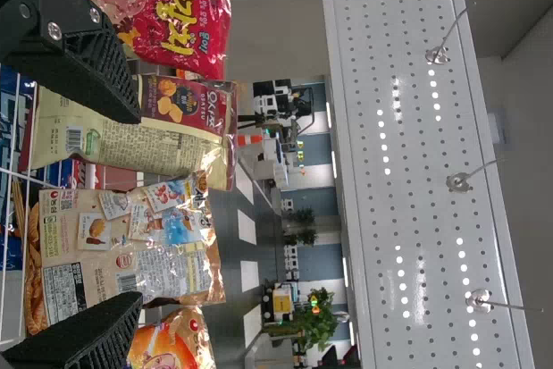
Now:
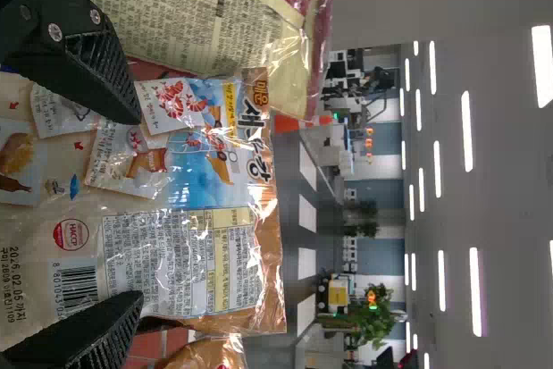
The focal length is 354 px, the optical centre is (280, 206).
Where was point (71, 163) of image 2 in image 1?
[121, 229]
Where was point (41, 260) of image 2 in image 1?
[112, 273]
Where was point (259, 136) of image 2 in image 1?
[203, 205]
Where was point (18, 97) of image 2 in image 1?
[95, 203]
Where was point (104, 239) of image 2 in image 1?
[138, 262]
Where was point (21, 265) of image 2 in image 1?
[103, 276]
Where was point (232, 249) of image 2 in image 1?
[195, 262]
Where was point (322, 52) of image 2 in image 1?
[233, 153]
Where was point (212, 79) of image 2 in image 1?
[178, 180]
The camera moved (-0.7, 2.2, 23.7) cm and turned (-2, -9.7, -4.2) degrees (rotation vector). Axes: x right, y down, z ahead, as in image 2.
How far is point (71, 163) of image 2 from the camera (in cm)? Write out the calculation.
Match in image 1: (121, 229)
Lens distortion: small
Without the rotation = (121, 229) rotated by (2, 9.7, 4.2) degrees = (188, 207)
Shift in x = 188 - 71 = 117 px
Pixels from centre = 188 - 280 = -92 px
Depth = (focal length × move right - pixels from centre × move ahead) / shift = (354 × (-0.7) - (-92) × 23.7) / 117 = (-247.8 - (-2180.4)) / 117 = 1932.6 / 117 = 16.5 cm
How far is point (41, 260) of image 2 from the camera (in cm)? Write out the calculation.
Match in image 1: (112, 273)
Lens distortion: small
Without the rotation = (112, 273) rotated by (2, 9.7, 4.2) degrees = (178, 247)
Shift in x = 178 - 41 = 137 px
Pixels from centre = 178 - 280 = -102 px
Depth = (focal length × move right - pixels from centre × move ahead) / shift = (354 × (-0.7) - (-102) × 23.7) / 137 = (-247.8 - (-2417.4)) / 137 = 2169.6 / 137 = 15.8 cm
